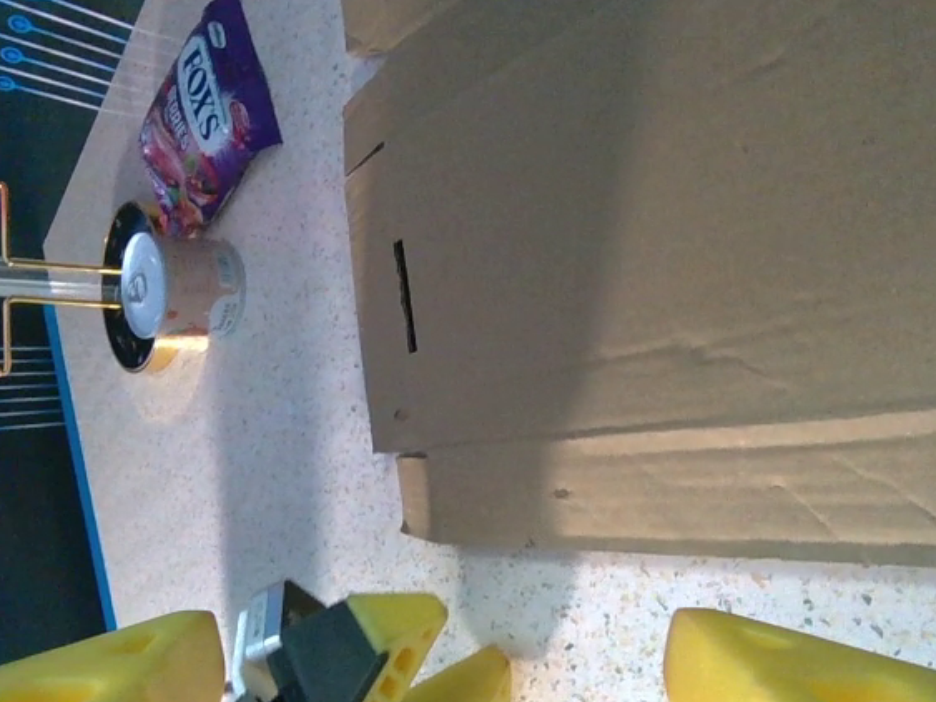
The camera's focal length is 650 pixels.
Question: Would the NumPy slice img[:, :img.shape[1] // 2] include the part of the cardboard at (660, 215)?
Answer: no

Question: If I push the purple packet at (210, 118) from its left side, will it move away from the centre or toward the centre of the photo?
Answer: toward the centre

